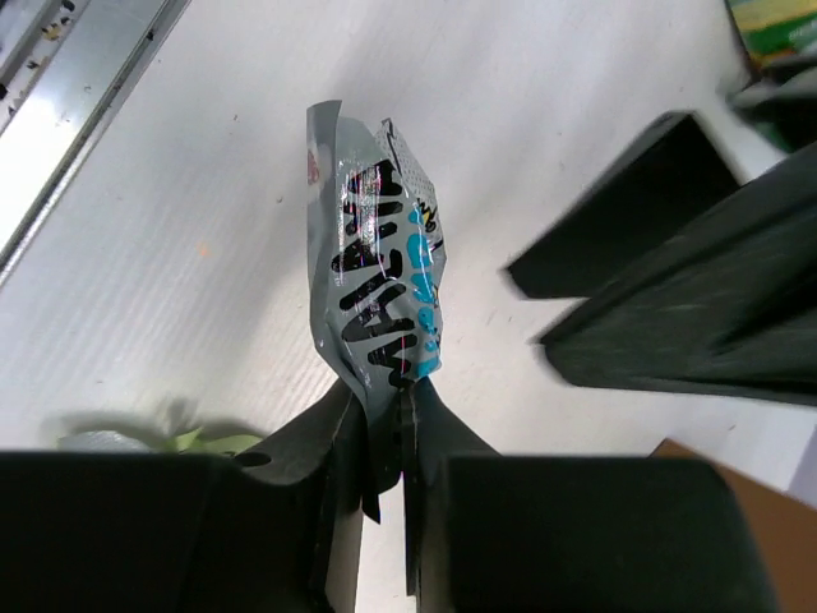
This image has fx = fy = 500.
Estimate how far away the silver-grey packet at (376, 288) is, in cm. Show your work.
Physical size ≈ 5.8 cm
Edge pixels: (376, 134), (376, 416)
Size in the image = 416 - 134 = 282 px
Depth = focal length · physical size / size in the image = 500 · 5.8 / 282 = 10.3 cm
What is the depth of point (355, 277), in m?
0.101
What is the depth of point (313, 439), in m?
0.085
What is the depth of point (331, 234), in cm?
9.8
